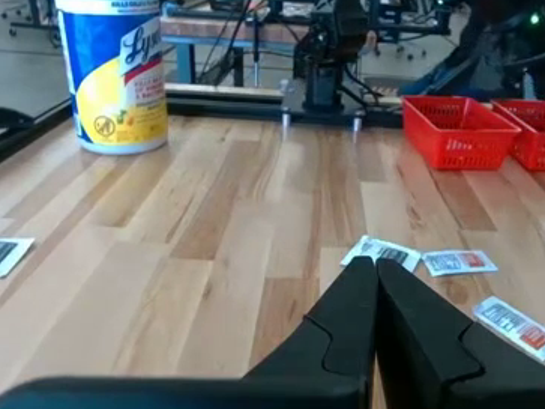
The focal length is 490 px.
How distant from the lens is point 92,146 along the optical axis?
24.11 inches

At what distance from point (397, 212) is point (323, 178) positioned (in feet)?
0.35

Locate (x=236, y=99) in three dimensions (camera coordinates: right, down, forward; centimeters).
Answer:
(-5.4, -16.6, 78.7)

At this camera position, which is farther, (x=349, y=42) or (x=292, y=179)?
(x=349, y=42)

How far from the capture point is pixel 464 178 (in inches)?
22.32

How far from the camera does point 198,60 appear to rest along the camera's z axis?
6.920ft

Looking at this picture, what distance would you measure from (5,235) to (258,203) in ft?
0.74

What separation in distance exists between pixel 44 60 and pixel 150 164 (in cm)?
418.2

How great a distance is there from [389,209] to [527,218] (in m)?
0.15

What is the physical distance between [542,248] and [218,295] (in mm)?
299

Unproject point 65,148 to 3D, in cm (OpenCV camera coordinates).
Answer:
(-25.2, -7.0, 63.7)

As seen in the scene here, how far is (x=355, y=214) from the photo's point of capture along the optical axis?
1.606 feet

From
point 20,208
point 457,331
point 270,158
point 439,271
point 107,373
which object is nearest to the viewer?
point 457,331

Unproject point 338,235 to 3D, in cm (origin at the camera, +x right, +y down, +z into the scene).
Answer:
(6.3, 2.9, 45.3)

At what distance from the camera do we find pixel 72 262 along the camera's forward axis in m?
0.42

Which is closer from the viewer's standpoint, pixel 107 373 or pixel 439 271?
pixel 107 373

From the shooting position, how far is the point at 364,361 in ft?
0.20

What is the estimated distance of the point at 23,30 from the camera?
5.30 m

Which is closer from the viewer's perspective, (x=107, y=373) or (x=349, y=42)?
(x=107, y=373)

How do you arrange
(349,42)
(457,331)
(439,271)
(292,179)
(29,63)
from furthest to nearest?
(29,63) → (349,42) → (292,179) → (439,271) → (457,331)

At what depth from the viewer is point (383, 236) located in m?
0.45

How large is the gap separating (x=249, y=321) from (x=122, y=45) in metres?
0.36

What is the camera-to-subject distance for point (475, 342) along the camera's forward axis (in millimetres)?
64
